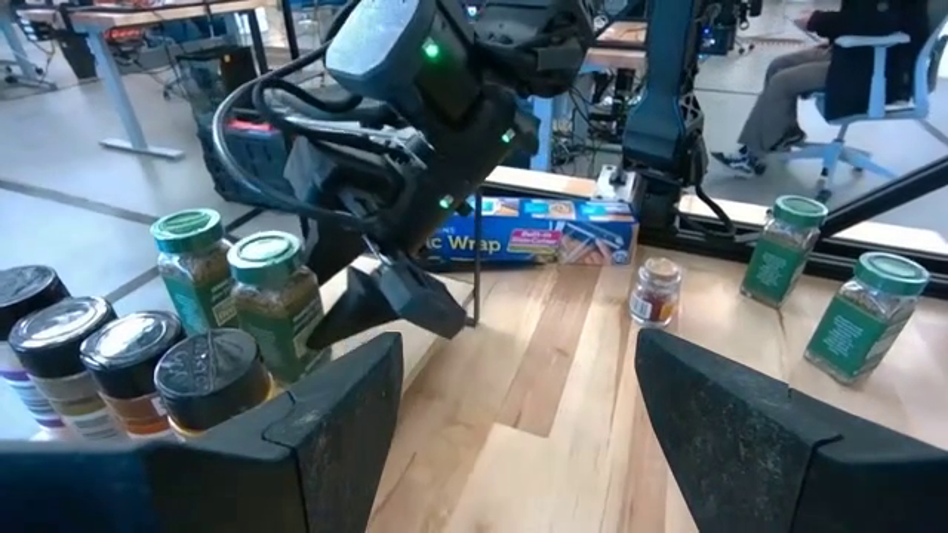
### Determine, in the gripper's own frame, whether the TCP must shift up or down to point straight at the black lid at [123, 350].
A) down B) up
A

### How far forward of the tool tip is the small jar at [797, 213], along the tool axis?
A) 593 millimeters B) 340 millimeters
B

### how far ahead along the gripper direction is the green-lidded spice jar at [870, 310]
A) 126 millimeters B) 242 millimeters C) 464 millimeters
B

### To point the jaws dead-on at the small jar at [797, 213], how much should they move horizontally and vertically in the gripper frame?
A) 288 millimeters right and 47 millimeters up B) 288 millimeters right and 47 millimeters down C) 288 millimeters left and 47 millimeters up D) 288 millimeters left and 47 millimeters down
B

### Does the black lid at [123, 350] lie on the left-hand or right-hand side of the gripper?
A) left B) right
A

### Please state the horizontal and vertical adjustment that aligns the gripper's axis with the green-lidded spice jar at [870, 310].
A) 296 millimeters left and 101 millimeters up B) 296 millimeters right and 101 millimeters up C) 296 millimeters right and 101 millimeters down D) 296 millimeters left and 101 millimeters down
C

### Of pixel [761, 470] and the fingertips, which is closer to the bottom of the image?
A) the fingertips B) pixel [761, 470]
B

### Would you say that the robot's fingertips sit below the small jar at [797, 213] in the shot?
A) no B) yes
B

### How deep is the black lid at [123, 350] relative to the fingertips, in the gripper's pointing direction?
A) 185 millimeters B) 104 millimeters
B

